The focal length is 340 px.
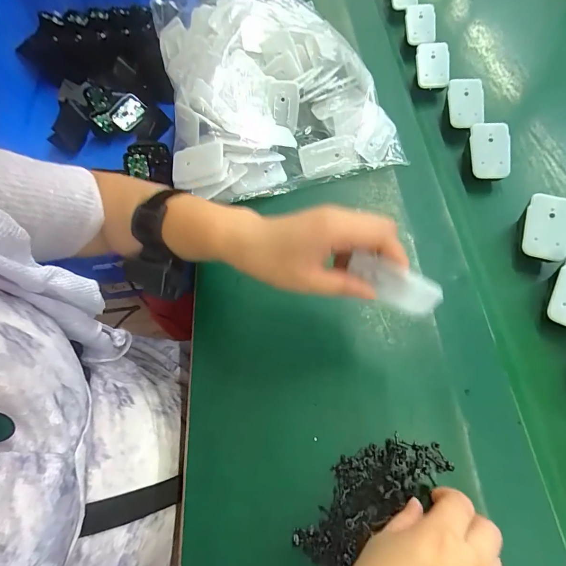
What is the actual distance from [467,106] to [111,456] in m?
0.544

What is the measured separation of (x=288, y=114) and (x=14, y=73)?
1.832 ft

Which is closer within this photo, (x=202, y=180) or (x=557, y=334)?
(x=557, y=334)

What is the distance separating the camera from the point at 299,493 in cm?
39.0

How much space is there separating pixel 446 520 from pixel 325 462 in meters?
0.199

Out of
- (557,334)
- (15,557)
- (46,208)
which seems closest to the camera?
(15,557)

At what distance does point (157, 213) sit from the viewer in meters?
0.296

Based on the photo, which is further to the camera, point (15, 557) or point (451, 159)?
point (451, 159)

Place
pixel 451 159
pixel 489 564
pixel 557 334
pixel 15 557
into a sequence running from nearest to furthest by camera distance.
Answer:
pixel 15 557, pixel 489 564, pixel 557 334, pixel 451 159

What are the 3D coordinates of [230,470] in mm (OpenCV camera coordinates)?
(-61, 219, 401)

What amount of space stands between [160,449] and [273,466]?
0.449 feet

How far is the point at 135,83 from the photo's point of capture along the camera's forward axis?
632 millimetres

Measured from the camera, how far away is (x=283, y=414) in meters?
0.412

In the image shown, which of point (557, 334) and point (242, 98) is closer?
point (557, 334)

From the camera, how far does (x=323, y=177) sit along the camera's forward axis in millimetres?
423

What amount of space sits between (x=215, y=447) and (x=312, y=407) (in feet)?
0.407

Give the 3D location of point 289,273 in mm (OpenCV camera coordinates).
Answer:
(5, -7, 247)

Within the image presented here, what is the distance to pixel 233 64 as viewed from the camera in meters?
0.436

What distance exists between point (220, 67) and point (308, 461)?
489 millimetres

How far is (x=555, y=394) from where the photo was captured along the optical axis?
30.8cm

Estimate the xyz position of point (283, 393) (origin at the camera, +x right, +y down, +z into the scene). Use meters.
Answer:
(0.001, 0.133, 0.412)

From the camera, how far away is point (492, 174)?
15.51 inches

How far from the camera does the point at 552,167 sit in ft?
1.329
